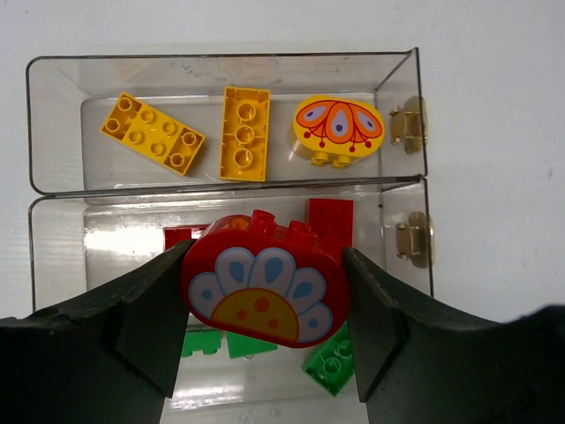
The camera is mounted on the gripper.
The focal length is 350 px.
Which one's closer to my fingers, the yellow lego at (136,124) or the red lego at (259,280)? The red lego.
